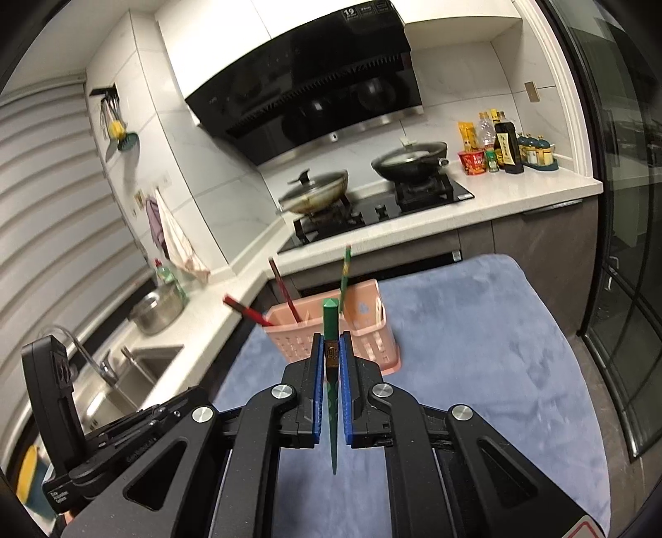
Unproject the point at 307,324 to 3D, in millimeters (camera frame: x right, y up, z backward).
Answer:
(-36, -64, -355)

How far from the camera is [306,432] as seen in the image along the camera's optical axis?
0.211ft

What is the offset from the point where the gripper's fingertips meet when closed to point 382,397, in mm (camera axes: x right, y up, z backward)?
(14, -1, 56)

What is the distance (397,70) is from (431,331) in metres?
0.99

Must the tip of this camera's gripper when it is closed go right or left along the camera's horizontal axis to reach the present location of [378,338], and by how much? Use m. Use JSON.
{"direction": "right", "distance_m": 0.065}

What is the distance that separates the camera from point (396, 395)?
0.07 metres

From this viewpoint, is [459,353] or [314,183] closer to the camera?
[459,353]

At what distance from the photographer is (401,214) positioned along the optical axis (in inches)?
32.54

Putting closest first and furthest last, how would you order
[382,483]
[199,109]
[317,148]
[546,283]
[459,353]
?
[382,483]
[459,353]
[546,283]
[199,109]
[317,148]

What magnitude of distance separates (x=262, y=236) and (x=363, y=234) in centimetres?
56.3

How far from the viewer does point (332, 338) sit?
0.12 meters

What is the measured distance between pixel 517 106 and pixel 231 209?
58.92 inches

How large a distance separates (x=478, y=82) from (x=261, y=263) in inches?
53.13

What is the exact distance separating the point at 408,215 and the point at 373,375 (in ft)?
2.60

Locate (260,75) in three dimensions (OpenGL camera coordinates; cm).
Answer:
(-26.9, 75.7, -70.5)

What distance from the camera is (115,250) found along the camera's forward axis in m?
0.85

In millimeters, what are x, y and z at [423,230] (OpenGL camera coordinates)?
(269, 143, -721)

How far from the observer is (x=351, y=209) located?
3.666 ft

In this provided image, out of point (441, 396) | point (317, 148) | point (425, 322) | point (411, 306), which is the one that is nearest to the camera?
point (441, 396)

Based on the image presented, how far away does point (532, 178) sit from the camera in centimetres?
69.7

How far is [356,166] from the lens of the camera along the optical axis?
1201mm

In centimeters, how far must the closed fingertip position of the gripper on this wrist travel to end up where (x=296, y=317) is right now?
30.3

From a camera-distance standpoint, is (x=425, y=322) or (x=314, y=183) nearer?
(x=425, y=322)

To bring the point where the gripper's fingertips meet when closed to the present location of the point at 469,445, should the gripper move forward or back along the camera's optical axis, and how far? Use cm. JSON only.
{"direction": "back", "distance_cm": 7.9}

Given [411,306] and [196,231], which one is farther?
[196,231]

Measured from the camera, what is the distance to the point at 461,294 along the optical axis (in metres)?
0.48

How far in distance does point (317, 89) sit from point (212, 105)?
1.440 ft
